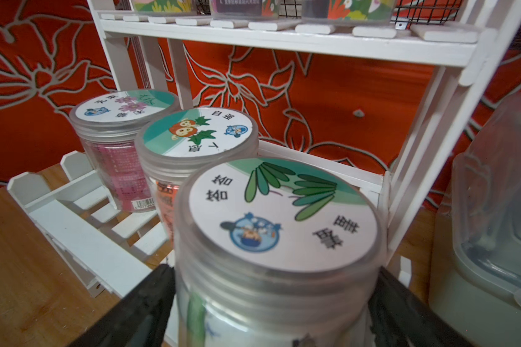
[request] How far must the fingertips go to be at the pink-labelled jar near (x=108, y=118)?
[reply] 0.16 m
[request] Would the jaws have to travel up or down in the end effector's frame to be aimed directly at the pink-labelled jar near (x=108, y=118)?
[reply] up
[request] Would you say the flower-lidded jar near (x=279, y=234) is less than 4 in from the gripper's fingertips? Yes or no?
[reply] yes
